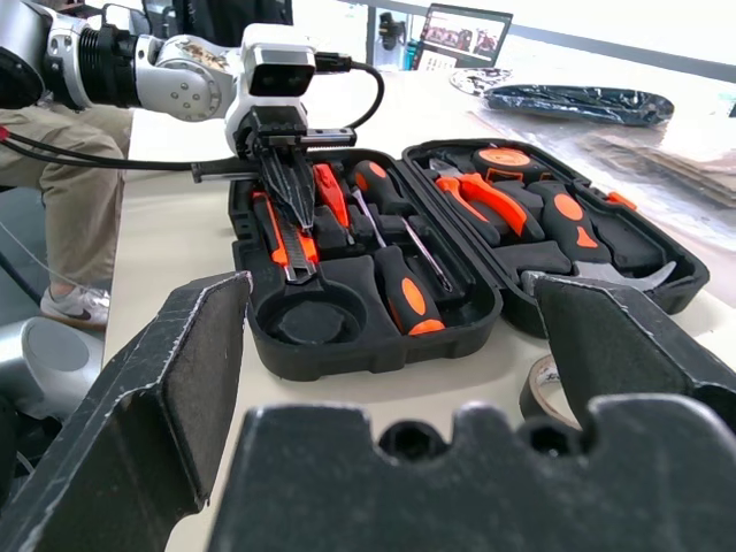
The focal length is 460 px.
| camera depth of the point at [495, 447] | 2 in |
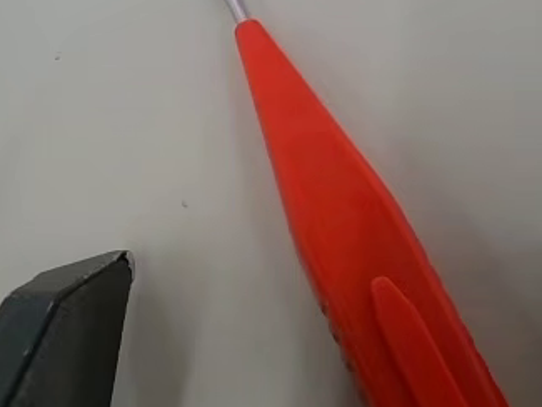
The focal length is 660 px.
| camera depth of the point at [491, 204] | 4 in |
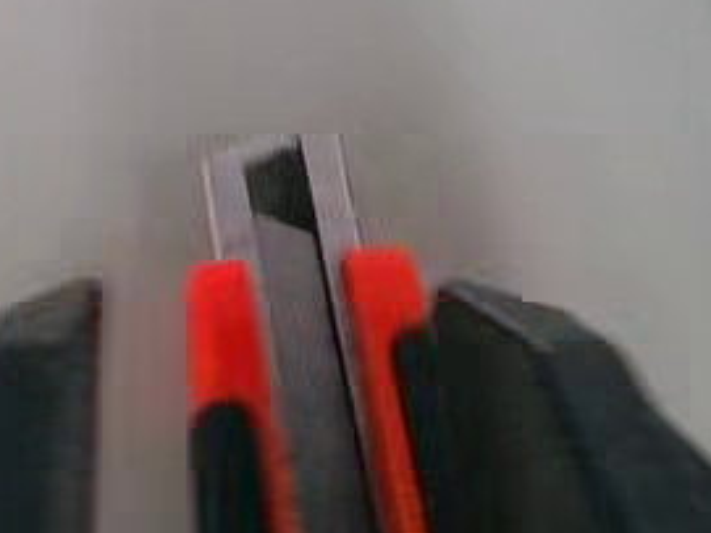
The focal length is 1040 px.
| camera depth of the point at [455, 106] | 6 in |
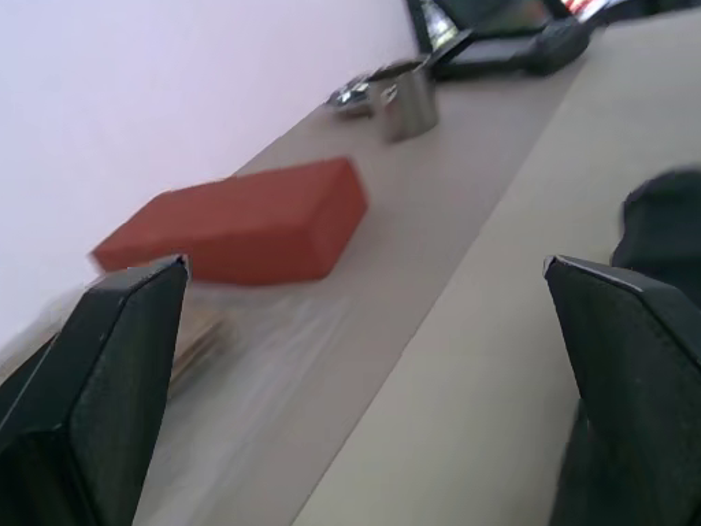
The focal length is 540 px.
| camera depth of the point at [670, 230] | 10 in |
